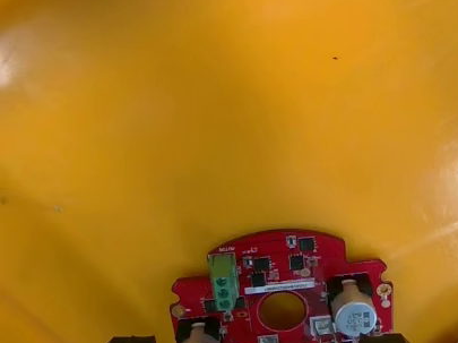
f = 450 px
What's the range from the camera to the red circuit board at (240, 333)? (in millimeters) 185 mm or so.
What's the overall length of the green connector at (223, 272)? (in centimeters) Around 2.1 cm, longest side.
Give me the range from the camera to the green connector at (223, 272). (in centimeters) About 16.5 cm from the camera.
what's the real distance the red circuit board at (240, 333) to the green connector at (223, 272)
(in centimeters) About 3.8 cm, straight-line.
